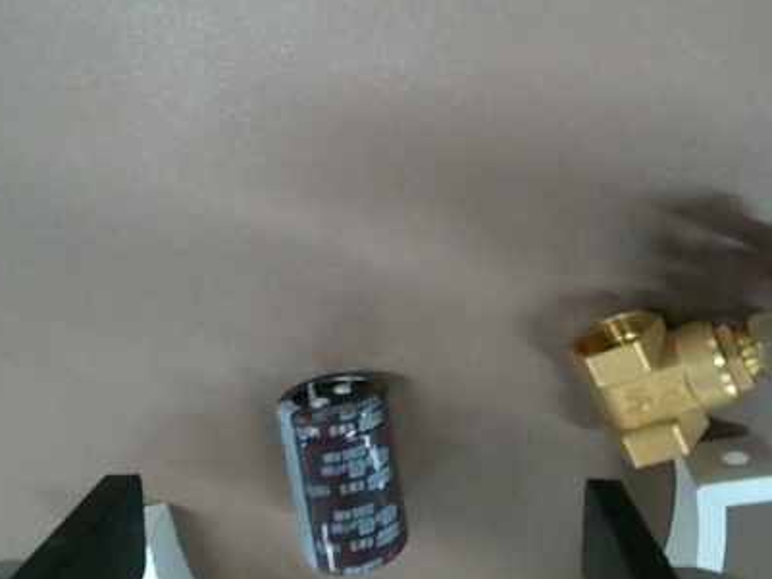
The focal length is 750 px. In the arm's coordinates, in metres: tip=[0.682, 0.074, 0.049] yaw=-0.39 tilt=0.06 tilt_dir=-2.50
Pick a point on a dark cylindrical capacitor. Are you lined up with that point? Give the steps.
Dark cylindrical capacitor: at (334, 416)
Where the gripper would land: (374, 462)
Offset right in the picture ~ -0.010 m
Offset up in the picture ~ 0.013 m
Picture right, in the arm's axes = (cos(yaw), sin(yaw)) = (cos(-0.39), sin(-0.39)) = (0.925, -0.380)
Picture up, in the arm's axes = (-sin(yaw), cos(yaw)) = (0.380, 0.925)
Move = offset right * picture right + offset up * picture up = -0.010 * (0.925, -0.380) + 0.013 * (0.380, 0.925) = (-0.004, 0.016) m
Goal = tip + move = (0.682, 0.074) + (-0.004, 0.016) = (0.678, 0.090) m
Length of the move = sqrt((-0.004)**2 + 0.016**2) = 0.016 m
Lined up (within 0.02 m)? 0.016 < 0.02, so yes
